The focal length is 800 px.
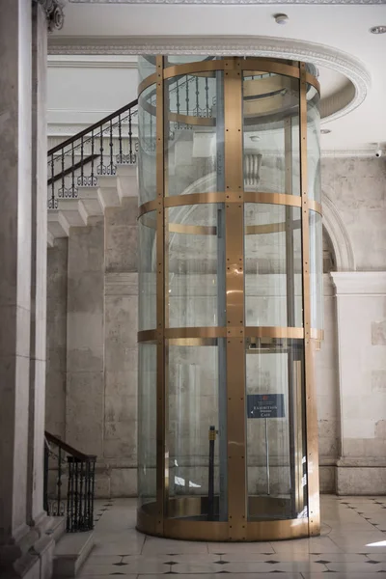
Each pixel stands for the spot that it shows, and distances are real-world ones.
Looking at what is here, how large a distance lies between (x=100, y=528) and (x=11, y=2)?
21.6 ft

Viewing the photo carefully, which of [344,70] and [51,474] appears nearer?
[344,70]

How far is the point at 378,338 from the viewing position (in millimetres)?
13836

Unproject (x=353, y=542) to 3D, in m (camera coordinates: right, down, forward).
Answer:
(1.83, 2.89, 9.07)

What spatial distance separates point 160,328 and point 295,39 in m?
3.69

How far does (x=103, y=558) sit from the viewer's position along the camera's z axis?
831 cm

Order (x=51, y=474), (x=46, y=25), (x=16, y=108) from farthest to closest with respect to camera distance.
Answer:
(x=51, y=474) → (x=46, y=25) → (x=16, y=108)

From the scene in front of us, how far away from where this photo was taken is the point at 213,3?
7.82m

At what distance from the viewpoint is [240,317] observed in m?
9.35

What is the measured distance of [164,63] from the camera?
32.9 feet

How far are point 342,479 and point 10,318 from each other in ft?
29.3

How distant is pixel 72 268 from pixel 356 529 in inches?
257

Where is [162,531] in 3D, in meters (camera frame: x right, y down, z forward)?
(-0.36, 2.83, 9.33)

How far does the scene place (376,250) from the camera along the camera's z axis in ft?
46.3

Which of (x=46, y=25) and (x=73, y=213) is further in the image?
(x=73, y=213)

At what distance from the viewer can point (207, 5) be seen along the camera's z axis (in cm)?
788

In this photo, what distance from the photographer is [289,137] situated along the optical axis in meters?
9.95

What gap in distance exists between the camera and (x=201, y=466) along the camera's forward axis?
923cm

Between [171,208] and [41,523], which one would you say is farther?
[171,208]

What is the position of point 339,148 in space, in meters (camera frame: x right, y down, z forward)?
(2.58, -2.49, 14.05)

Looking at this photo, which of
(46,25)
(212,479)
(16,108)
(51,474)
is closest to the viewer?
(16,108)

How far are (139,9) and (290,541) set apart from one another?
6.04 metres

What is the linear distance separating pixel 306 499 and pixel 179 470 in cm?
154
